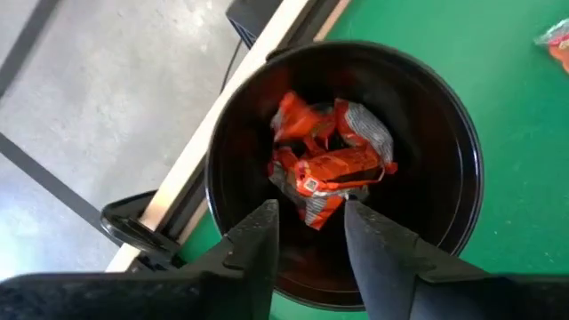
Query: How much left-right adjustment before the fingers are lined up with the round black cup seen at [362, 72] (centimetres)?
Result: right: 3.6
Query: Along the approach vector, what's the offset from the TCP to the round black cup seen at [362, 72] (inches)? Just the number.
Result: 3.5
